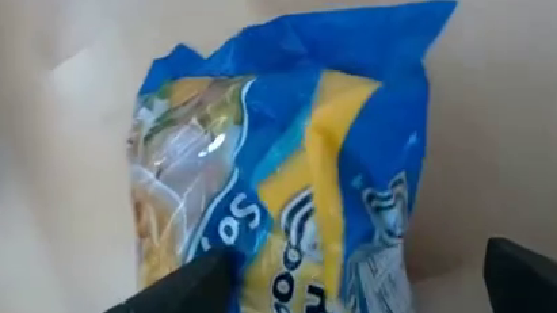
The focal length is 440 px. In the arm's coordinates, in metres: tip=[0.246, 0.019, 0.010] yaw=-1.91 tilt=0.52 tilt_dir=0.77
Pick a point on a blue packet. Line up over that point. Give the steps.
Blue packet: at (286, 224)
Going straight down, the gripper lands at: (351, 270)
Offset right in the picture ≈ -0.006 m
Offset up in the picture ≈ 0.016 m
Picture right, in the arm's axes = (cos(yaw), sin(yaw)) = (cos(-1.91), sin(-1.91)) = (-0.333, -0.943)
Picture up, in the arm's axes = (-sin(yaw), cos(yaw)) = (0.943, -0.333)
Move = offset right × picture right + offset up × picture up = -0.006 × (-0.333, -0.943) + 0.016 × (0.943, -0.333) = (0.017, 0.000) m
Target = tip + move = (0.246, 0.019) + (0.017, 0.000) = (0.263, 0.019) m
Length of the move = √(0.017² + 0.000²) = 0.017 m
Lined up to begin with (within 0.02 m)? 0.017 < 0.02, so yes
